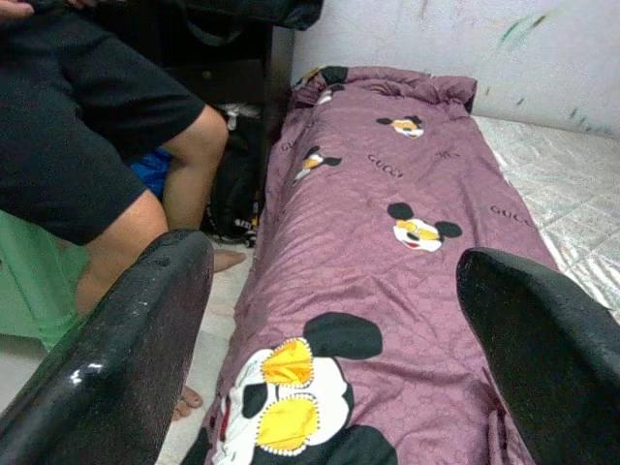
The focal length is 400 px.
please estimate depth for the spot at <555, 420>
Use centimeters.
~6.5 centimeters
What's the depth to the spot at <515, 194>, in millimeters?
~864 millimeters
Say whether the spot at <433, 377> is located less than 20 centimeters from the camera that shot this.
no
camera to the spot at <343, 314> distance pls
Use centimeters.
~53.8 centimeters
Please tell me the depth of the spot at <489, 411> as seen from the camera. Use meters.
~0.437 meters
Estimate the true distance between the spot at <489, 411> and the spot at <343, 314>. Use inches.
~8.1 inches
